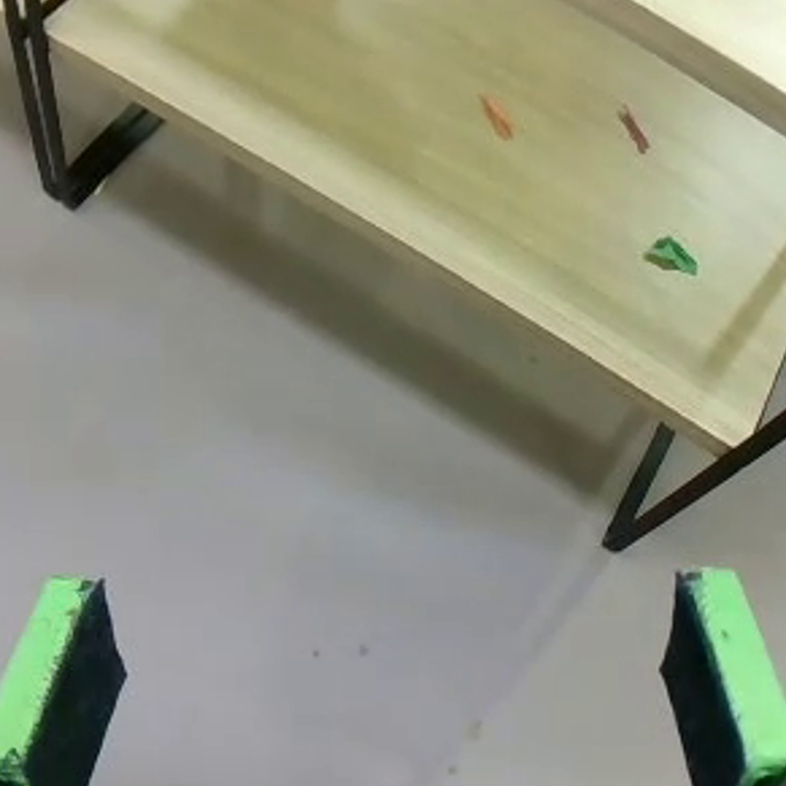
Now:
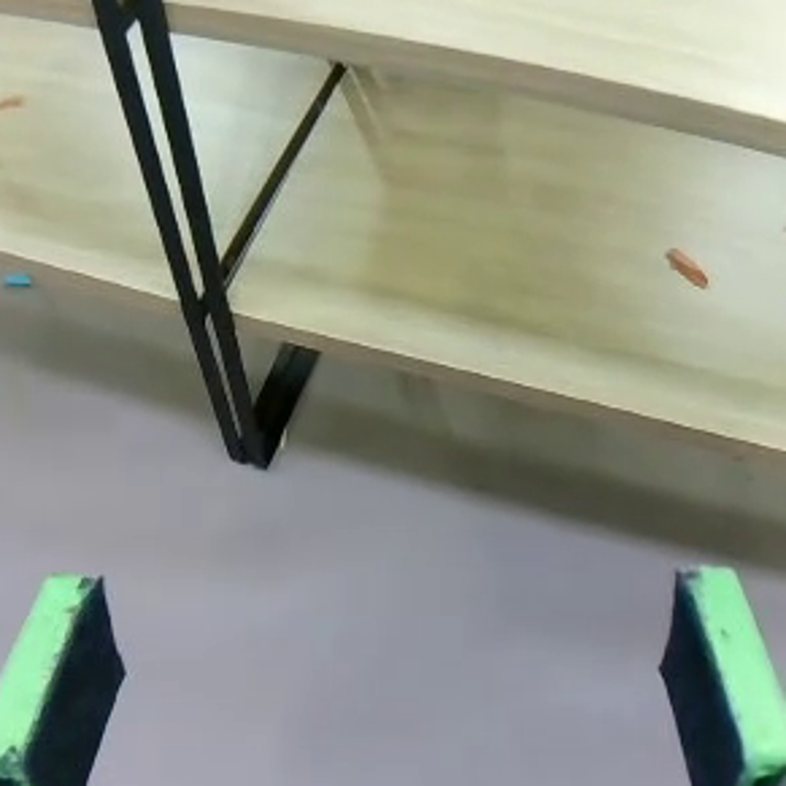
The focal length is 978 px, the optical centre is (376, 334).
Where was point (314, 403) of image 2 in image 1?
[143, 164]
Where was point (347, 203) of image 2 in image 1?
out of view
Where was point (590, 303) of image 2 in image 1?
[381, 117]
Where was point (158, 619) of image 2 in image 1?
out of view
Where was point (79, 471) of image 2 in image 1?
out of view
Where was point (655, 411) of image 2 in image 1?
[399, 232]
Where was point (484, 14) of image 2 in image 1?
out of view
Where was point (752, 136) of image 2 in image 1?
out of view
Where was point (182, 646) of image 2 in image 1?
out of view
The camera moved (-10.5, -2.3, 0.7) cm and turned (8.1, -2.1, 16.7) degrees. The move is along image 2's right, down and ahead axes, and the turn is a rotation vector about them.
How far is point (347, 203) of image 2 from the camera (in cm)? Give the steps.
In image 1: out of view, so can't triangulate
Depth ≈ 51.0 cm
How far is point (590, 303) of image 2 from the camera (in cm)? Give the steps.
In image 1: (381, 117)
Lens distortion: small
Corrected for the turn = (381, 117) rotated by (-8.1, 2.1, -16.7) degrees = (374, 259)
Parallax in x = 374 - 590 = -216 px
Pixels from centre = 374 - 376 = -2 px
Depth = (focal length × move right - pixels from centre × move ahead) / parallax = (978 × (-10.5) - (-2) × 0.7) / (-216) = (-10269 - (-1.4)) / (-216) = -10267.6 / (-216) = 47.5 cm
